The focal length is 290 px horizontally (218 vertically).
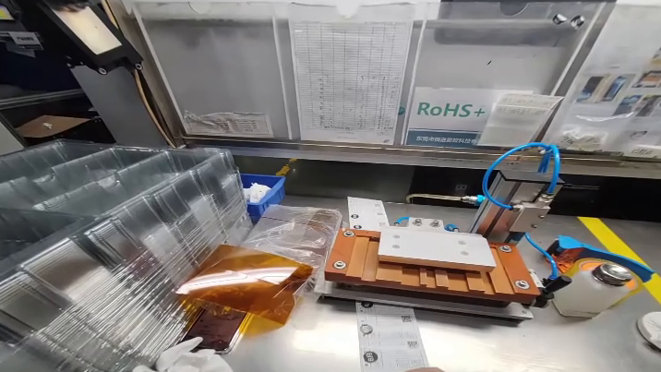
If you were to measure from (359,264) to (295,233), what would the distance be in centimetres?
18.5

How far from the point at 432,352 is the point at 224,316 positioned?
31.5cm

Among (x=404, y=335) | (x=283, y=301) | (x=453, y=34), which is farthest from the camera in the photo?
(x=453, y=34)

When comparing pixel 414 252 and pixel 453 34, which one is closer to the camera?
pixel 414 252

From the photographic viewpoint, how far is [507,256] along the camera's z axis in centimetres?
43.5

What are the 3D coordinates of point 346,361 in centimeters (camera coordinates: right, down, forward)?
(2.1, 31.2, 34.0)

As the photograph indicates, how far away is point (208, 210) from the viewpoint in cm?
44.7

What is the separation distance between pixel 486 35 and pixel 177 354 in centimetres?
76.8

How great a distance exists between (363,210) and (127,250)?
0.52 metres

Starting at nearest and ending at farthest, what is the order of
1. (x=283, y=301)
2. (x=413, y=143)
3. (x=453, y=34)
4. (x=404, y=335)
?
(x=404, y=335) < (x=283, y=301) < (x=453, y=34) < (x=413, y=143)

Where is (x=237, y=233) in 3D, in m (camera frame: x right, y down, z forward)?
(-0.176, 0.120, 0.551)

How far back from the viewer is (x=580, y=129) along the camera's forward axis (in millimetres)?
577

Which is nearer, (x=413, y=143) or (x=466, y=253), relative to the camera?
(x=466, y=253)

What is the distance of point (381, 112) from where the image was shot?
0.64 m

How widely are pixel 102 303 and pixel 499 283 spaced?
47.5 cm

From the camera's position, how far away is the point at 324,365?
0.34 meters

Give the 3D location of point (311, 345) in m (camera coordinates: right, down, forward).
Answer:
(-0.029, 0.300, 0.368)

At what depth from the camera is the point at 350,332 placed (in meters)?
0.39

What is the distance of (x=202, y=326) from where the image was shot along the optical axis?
41.2 cm

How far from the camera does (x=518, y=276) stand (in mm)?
388

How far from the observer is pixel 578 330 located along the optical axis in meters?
0.39

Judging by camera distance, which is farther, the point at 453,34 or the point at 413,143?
the point at 413,143

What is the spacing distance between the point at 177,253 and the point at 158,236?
0.140 feet
